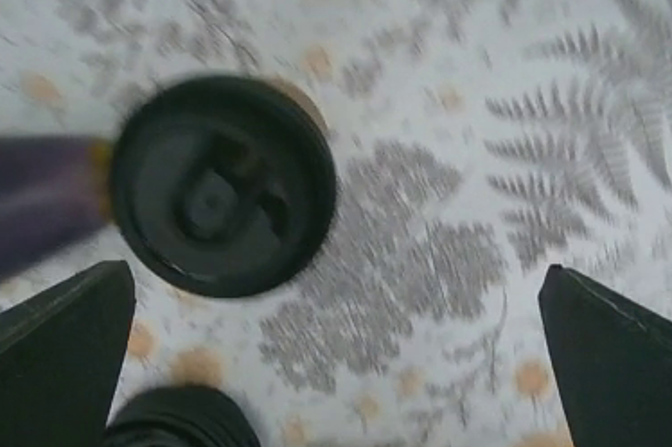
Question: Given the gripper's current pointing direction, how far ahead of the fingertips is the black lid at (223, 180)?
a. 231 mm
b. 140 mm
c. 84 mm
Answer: c

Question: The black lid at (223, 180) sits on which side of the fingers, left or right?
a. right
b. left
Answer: b

